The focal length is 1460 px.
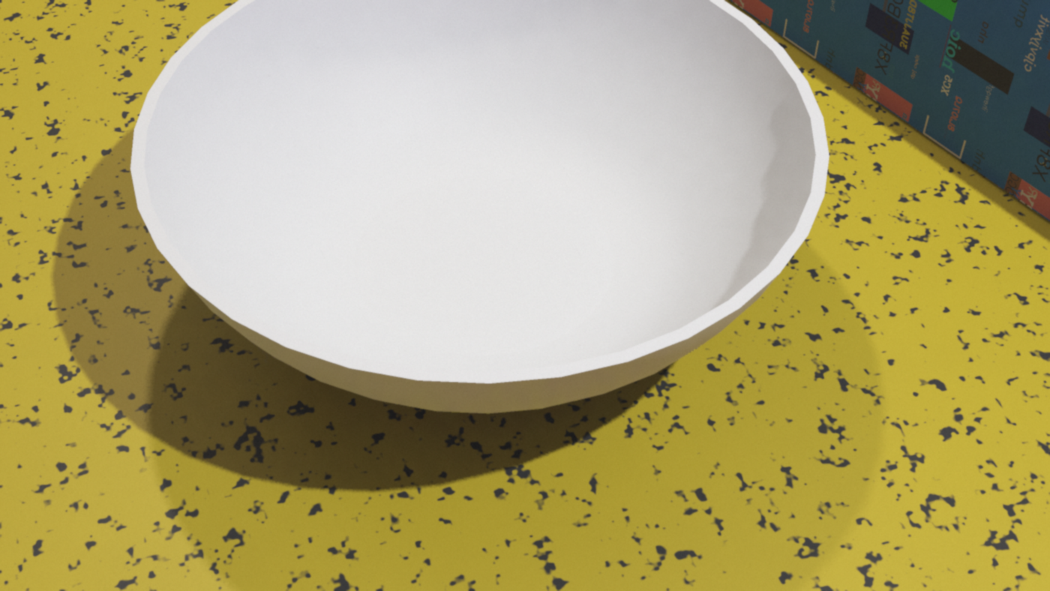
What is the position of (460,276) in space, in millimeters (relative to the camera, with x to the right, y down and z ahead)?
(-16, -5, 369)

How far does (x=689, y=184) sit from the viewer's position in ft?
1.24

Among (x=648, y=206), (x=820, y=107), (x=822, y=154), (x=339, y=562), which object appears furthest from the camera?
(x=820, y=107)

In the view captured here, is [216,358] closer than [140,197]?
No

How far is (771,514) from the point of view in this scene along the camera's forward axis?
0.32 metres

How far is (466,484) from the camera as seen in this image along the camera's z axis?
32.8 cm

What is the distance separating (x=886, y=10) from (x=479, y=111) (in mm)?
117

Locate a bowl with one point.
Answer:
(479, 187)

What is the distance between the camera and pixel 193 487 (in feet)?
1.07

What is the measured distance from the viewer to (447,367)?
1.138ft

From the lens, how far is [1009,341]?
361 millimetres

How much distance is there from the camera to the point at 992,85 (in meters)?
0.39

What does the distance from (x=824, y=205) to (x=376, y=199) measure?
0.12 m

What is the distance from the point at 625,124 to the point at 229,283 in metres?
0.12

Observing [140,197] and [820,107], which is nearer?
[140,197]

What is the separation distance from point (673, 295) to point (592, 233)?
0.113ft

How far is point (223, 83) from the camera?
371 mm

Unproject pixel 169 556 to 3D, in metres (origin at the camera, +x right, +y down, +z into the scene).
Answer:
(-0.077, 0.056, 0.314)
